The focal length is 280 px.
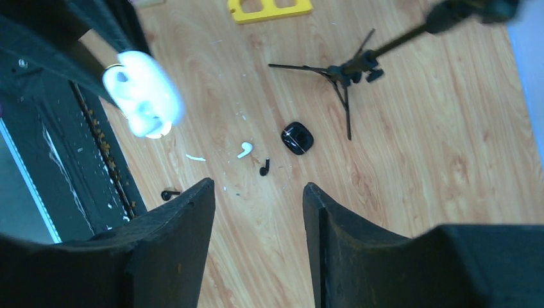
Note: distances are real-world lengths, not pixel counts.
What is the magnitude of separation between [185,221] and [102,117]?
444mm

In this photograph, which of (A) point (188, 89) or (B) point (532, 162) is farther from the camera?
(B) point (532, 162)

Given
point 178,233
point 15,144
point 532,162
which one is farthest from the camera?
point 532,162

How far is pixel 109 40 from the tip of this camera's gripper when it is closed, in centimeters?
12.8

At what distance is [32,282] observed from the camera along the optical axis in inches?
1.61

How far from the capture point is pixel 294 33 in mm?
461

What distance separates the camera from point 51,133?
0.446 m

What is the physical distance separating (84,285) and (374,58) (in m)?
0.325

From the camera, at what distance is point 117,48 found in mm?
172

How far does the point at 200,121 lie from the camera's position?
0.463 meters

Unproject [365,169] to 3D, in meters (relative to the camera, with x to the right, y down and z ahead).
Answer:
(0.172, 0.031, 0.492)

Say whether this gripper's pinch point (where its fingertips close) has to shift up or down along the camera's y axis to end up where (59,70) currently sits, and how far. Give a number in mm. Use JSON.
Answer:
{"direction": "up", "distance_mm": 68}

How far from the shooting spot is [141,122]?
0.178 metres

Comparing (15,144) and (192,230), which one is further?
(15,144)

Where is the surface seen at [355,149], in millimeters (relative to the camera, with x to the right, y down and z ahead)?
(153, -5, 487)

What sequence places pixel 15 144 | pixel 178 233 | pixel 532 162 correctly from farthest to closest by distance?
pixel 532 162
pixel 15 144
pixel 178 233

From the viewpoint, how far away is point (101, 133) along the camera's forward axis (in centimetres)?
46.2

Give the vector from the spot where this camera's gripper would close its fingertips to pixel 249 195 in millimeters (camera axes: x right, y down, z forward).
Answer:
(-29, 57, 332)

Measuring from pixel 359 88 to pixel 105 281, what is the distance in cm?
48.3

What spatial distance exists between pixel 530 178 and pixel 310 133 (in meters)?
0.435

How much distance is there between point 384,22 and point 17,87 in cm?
61.2

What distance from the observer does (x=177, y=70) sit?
1.487 feet

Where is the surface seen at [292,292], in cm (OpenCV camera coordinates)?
(4.3, 25.8, 50.4)

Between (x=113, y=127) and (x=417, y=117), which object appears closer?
(x=113, y=127)

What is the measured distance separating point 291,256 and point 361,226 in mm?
447

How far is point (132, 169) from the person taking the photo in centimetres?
46.2

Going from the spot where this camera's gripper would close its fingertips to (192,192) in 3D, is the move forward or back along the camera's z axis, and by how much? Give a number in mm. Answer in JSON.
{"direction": "back", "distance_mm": 28}
